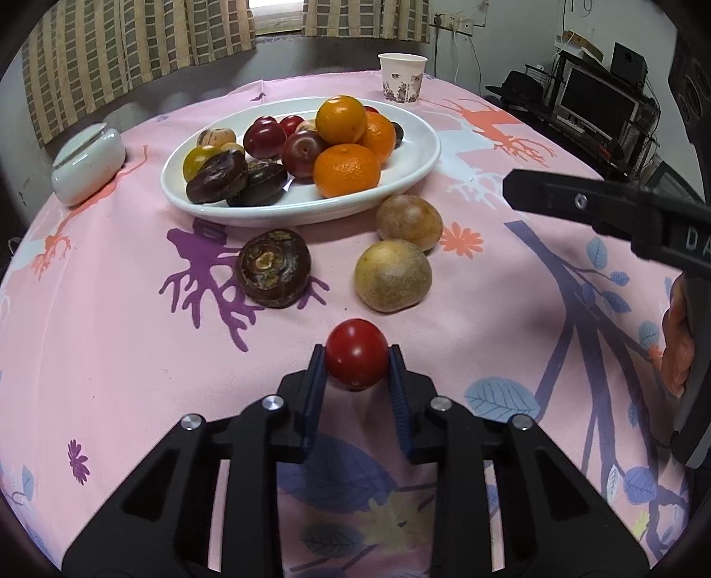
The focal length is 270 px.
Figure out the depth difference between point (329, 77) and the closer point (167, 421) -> Looks like 34.7 cm.
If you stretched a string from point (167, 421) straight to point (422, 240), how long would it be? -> 17.1 cm
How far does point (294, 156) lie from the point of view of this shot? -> It's roughly 18.2 cm from the lens.
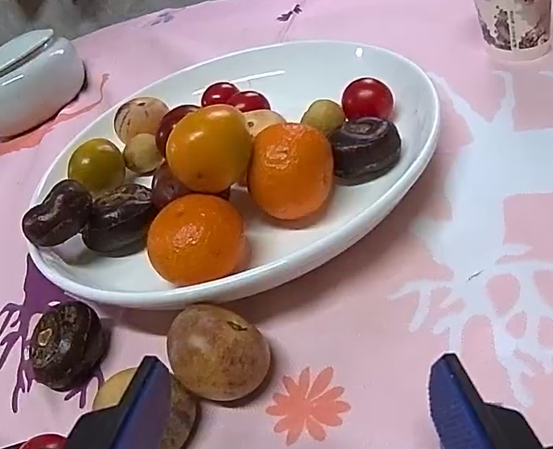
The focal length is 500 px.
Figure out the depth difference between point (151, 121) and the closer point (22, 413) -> Looks like 12.1 cm.
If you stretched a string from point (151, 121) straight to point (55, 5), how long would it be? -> 110.0 cm
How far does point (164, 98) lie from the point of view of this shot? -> It's roughly 37.6 cm from the lens.
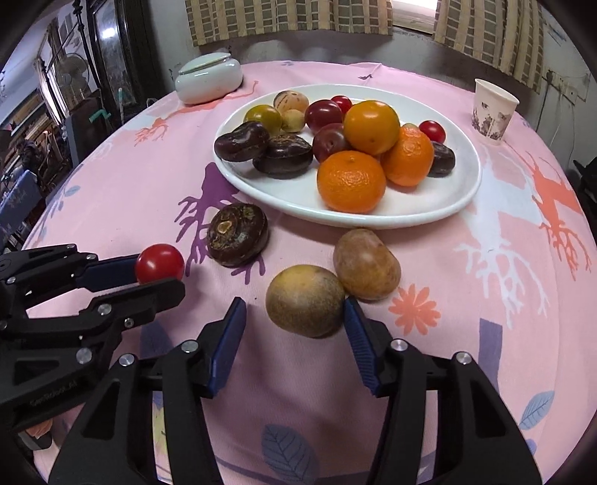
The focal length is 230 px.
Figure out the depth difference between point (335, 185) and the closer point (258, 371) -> Looks like 2.5 cm.
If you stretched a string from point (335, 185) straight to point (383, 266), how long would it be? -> 5.7 cm
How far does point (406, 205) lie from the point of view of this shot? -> It's roughly 15.6 cm from the lens.
